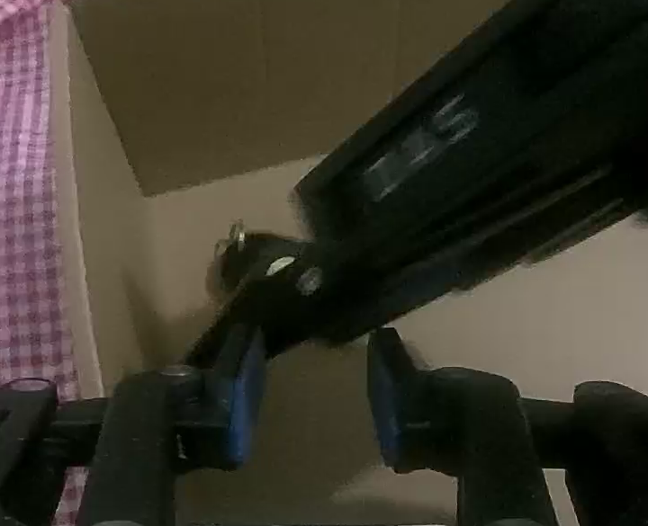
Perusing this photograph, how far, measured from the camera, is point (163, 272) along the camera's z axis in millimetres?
261

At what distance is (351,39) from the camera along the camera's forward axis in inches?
9.52

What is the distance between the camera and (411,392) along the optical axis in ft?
0.34

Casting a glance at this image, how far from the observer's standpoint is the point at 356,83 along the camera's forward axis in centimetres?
26.3

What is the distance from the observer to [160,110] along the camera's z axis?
243 mm

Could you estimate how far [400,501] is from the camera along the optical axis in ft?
0.72

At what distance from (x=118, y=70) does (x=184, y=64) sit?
2.4 cm

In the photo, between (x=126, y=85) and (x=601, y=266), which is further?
(x=601, y=266)

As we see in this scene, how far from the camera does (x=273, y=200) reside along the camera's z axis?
0.28m

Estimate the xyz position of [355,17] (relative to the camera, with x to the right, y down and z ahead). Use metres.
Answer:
(0.012, -0.089, 0.234)

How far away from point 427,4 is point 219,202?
118mm

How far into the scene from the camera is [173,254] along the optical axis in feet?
0.87

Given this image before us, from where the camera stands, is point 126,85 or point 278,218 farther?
point 278,218

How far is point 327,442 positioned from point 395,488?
0.094 feet

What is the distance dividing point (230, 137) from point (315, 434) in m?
0.12

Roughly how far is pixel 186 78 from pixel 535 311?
0.529 feet

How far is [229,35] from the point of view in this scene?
224mm

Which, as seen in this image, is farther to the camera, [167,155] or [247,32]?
[167,155]

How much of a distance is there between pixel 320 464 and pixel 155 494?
16.0 cm

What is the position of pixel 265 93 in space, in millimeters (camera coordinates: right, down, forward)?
(-22, -64, 251)

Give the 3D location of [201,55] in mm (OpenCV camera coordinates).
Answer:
(-44, -73, 228)
